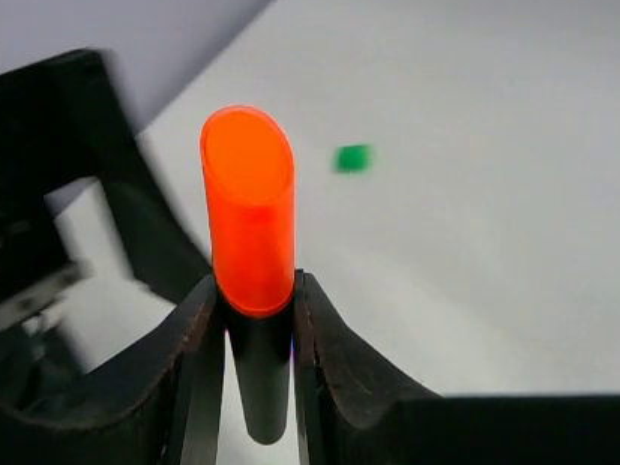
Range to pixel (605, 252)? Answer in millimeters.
432 mm.
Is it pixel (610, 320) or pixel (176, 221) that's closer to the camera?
Pixel (176, 221).
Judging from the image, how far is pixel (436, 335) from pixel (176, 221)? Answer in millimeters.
283 mm.
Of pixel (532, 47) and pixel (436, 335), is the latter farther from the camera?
No.
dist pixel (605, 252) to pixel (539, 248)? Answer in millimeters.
44 mm.
